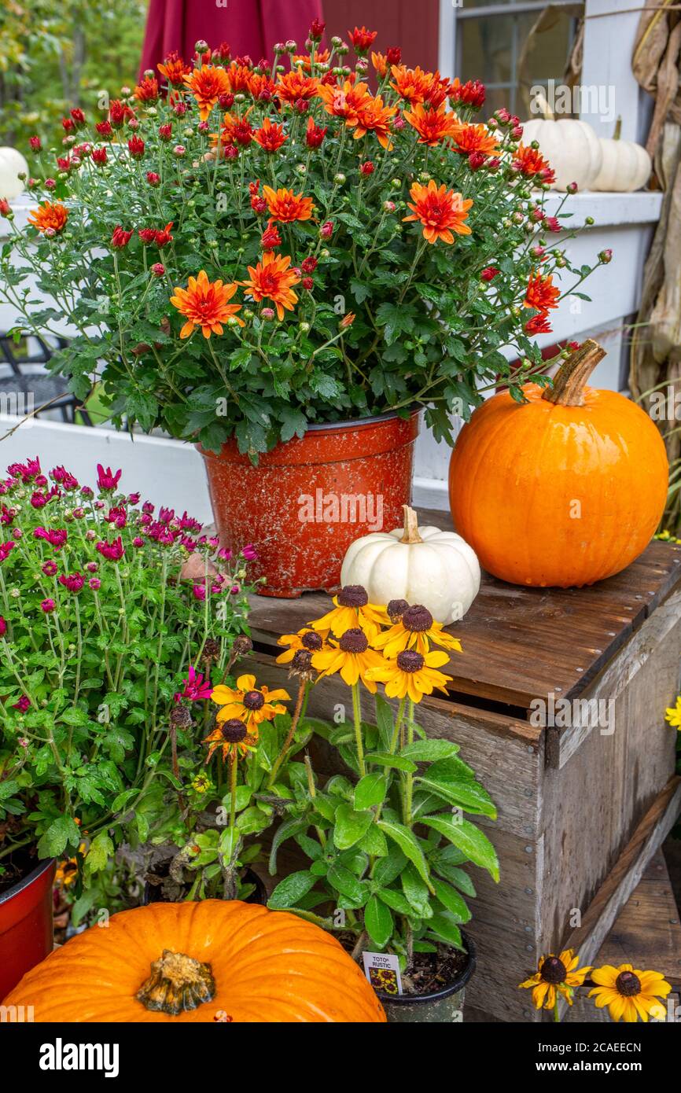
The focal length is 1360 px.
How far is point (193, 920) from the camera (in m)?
1.199
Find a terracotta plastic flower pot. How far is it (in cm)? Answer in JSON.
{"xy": [313, 498], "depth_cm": 140.6}
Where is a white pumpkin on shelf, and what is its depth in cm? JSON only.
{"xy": [415, 568], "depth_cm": 132.2}
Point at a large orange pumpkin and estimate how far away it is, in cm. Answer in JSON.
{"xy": [559, 480], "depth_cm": 138.4}
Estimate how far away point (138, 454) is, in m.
1.817
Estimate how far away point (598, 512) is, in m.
1.390
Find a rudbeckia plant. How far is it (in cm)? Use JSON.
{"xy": [384, 789], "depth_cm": 117.9}
